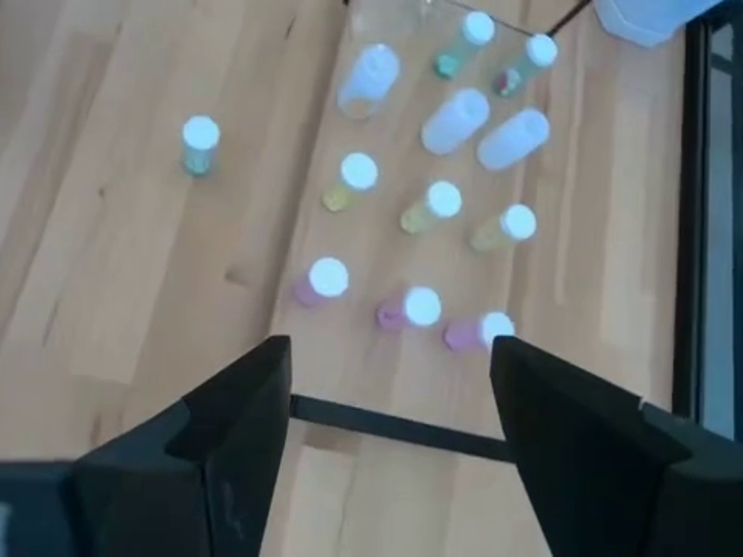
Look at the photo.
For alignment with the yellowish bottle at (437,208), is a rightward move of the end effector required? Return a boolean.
True
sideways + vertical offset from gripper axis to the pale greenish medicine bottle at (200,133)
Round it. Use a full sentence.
Lining the jaws up with the pale greenish medicine bottle at (200,133) requires a translation of 11cm to the left and 2cm up.
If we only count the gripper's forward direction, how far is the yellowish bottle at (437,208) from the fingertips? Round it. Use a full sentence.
The forward offset of the yellowish bottle at (437,208) from the gripper's fingertips along the tool axis is 26cm.
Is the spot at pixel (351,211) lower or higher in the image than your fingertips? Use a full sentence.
In the image, the spot at pixel (351,211) appears higher than the fingertips.
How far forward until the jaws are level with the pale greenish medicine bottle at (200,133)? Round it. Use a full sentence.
The approach depth from the fingertips to the pale greenish medicine bottle at (200,133) is about 29cm.
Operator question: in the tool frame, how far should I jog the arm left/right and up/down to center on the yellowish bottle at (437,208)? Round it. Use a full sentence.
To center the yellowish bottle at (437,208) on the tool axis, the gripper moves 6cm to the right and 3cm down.
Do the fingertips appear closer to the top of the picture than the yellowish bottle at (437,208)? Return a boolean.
False.
